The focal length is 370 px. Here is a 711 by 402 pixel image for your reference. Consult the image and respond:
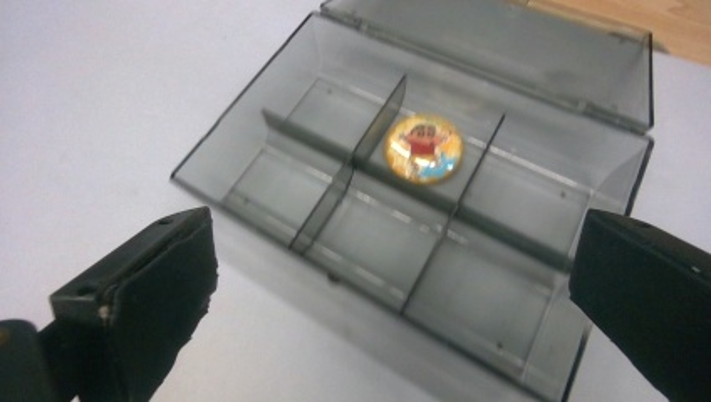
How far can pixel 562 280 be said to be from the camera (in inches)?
7.03

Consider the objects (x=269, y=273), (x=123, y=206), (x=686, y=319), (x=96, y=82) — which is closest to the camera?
(x=686, y=319)

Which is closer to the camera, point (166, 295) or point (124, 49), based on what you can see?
point (166, 295)

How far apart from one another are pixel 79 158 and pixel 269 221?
0.137 meters

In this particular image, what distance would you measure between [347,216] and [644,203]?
0.520 ft

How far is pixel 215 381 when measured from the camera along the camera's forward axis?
17.2cm

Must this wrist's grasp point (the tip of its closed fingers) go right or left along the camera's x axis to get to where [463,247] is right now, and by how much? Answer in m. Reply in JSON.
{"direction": "right", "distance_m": 0.047}

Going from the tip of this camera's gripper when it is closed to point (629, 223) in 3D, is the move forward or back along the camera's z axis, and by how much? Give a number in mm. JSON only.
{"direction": "back", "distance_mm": 34}

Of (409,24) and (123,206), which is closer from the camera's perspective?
(123,206)

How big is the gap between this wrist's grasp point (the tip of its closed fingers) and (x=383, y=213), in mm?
87

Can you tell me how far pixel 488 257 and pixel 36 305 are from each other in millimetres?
240

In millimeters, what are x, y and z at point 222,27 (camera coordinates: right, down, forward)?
(-99, -129, 269)

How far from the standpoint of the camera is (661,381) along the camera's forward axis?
2.62 inches

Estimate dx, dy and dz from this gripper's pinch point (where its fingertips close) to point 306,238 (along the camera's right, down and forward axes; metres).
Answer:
(-0.033, 0.013, 0.072)

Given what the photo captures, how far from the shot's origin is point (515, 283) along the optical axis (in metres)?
0.180

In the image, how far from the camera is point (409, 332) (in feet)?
0.576

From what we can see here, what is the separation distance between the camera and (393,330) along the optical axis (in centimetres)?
17.6

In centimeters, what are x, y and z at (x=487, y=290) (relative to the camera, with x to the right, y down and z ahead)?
(6.5, 4.4, 18.0)

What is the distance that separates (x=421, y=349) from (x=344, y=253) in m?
0.060

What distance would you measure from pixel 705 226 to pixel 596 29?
0.470 ft

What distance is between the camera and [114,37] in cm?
27.3

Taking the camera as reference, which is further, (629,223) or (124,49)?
(124,49)

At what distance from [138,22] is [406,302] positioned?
286mm

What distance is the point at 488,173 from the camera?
203mm

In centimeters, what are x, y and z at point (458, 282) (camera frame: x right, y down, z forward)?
(5.2, 4.1, 18.2)

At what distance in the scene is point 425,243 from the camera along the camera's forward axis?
191mm

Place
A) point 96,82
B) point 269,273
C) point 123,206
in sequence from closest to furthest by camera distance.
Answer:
1. point 269,273
2. point 123,206
3. point 96,82
